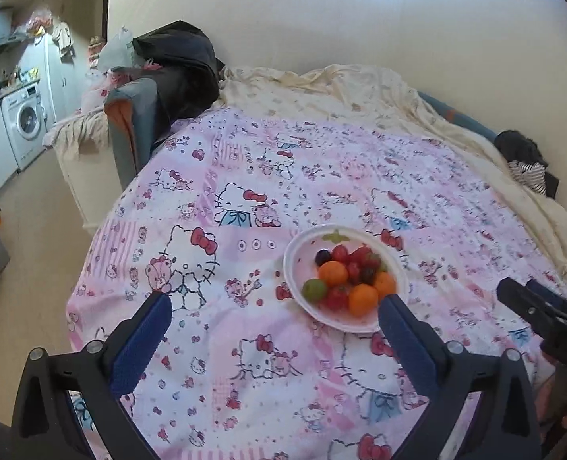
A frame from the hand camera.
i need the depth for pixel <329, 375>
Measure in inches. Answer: Roughly 9.6 inches from the viewpoint.
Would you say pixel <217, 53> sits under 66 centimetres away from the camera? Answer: No.
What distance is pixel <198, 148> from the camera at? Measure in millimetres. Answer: Estimated at 486 millimetres.
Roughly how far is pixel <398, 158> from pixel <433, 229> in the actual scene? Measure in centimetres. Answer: approx 33.6 centimetres
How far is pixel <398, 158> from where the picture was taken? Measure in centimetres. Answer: That's 69.4 centimetres.
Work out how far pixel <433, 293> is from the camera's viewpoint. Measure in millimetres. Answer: About 346 millimetres from the camera.
